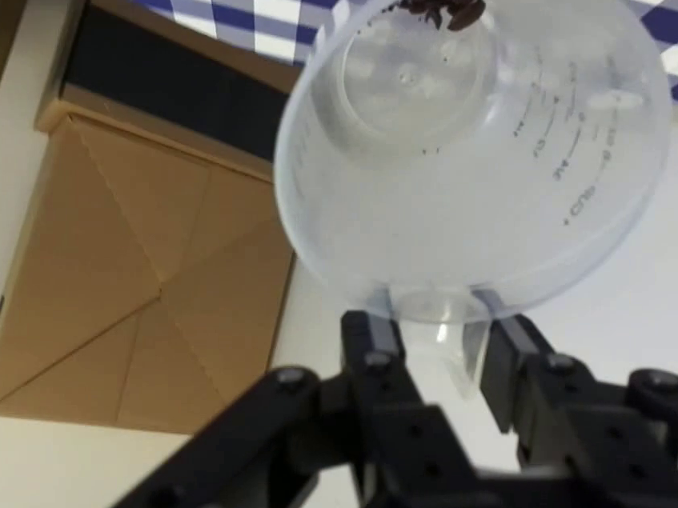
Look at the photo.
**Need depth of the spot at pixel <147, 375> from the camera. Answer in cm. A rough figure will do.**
131 cm.

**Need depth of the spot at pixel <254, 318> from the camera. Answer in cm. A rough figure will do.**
142 cm.

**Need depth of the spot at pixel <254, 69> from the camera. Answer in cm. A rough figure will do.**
130 cm.

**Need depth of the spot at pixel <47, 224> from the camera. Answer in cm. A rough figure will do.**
117 cm.

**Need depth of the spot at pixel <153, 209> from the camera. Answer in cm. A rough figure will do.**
126 cm.

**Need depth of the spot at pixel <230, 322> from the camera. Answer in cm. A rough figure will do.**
139 cm.

